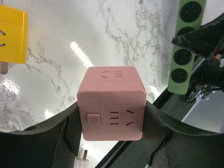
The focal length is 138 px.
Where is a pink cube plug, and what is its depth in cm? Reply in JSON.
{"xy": [112, 105], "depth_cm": 11.7}
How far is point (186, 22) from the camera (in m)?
0.28
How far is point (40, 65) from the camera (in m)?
0.22
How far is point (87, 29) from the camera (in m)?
0.24
